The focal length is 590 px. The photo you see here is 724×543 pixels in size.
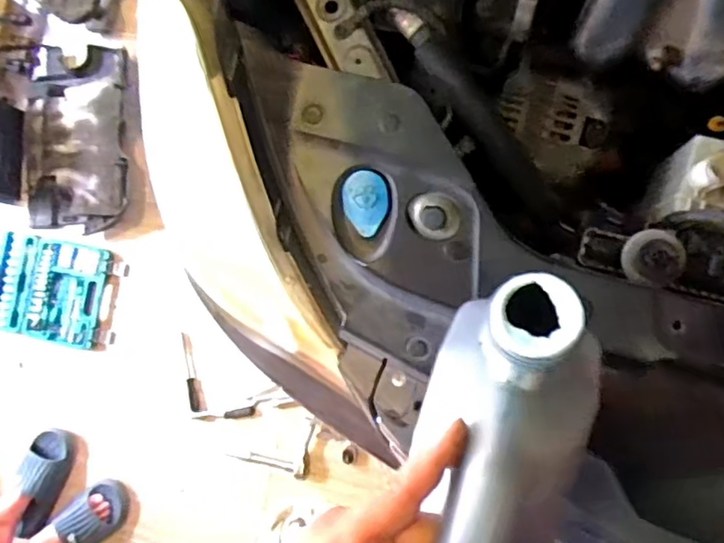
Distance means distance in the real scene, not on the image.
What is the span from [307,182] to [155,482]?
1.183 metres

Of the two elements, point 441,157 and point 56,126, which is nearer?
point 441,157

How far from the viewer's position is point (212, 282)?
2.442 feet

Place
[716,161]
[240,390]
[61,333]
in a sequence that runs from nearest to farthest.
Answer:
[716,161] < [240,390] < [61,333]

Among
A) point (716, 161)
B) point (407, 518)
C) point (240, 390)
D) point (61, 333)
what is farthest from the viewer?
point (61, 333)

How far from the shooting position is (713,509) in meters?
0.553

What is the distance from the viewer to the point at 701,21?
0.523m

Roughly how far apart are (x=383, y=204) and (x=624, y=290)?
0.235 meters

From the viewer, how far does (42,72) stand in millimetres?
1702

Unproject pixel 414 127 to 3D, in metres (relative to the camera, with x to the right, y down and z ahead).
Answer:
(0.050, -0.137, 0.565)

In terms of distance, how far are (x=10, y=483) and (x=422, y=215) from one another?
1505 mm

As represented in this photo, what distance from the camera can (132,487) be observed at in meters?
1.480

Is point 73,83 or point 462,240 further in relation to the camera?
point 73,83

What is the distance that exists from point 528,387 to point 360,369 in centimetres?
33.9

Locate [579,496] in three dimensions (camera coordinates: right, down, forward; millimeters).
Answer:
(213, 221, 583)

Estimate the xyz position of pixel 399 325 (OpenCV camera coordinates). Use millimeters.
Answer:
(38, 55, 603)

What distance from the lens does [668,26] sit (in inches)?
21.17

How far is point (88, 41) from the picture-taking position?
161.0cm

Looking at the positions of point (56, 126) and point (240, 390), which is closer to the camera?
point (240, 390)

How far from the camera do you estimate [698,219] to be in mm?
564

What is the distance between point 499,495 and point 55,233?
161.9cm

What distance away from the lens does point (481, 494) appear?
0.894ft

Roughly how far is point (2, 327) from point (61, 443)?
1.269 feet
